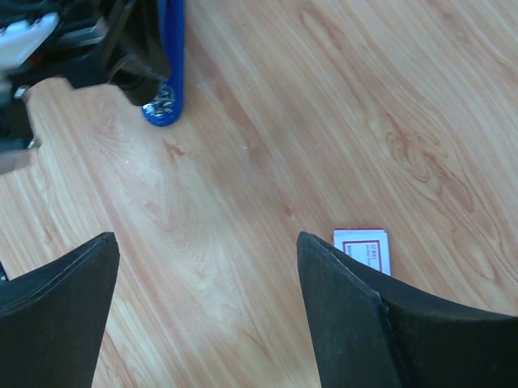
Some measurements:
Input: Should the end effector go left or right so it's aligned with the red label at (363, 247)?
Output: right
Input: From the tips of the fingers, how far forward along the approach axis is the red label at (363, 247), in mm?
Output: 64
